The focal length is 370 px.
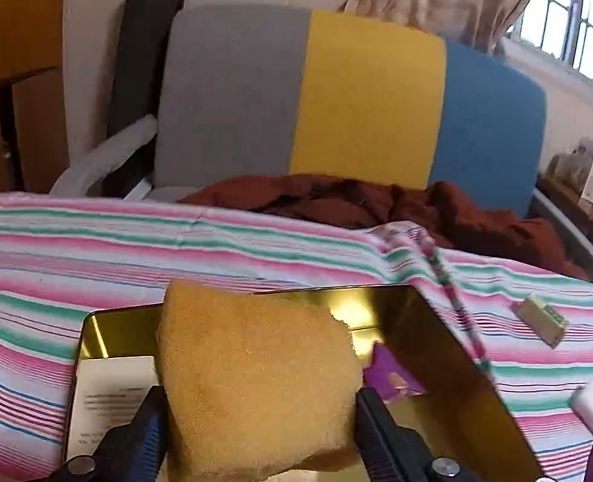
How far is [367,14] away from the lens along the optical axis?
1.01m

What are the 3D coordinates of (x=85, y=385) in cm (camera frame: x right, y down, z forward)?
(-12.4, 8.3, 18.1)

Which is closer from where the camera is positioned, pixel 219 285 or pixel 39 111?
pixel 219 285

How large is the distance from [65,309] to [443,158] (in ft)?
3.13

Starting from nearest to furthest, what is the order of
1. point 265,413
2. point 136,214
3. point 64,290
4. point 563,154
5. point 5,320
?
1. point 265,413
2. point 5,320
3. point 64,290
4. point 136,214
5. point 563,154

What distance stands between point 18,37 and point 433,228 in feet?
4.27

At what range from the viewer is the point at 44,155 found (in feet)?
3.52

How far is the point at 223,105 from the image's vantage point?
0.93 meters

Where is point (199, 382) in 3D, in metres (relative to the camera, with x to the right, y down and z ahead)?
(-0.026, 0.038, 0.093)

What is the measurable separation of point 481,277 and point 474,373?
0.840ft

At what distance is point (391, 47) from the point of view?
88.7cm

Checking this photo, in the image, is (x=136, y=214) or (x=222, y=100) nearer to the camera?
(x=136, y=214)

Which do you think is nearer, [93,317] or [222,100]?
[93,317]

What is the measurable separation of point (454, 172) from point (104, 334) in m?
0.97

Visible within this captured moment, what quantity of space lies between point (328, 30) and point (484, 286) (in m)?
0.78

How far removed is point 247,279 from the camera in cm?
37.5

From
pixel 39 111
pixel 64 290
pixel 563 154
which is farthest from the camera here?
pixel 563 154

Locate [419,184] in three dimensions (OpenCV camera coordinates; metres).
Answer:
(0.337, -0.162, 0.976)

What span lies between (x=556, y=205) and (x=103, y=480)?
4.856ft

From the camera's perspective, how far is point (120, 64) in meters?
0.96

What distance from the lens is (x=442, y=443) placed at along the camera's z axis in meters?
0.24

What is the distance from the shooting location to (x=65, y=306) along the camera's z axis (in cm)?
30.2

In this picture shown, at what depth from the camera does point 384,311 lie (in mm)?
326
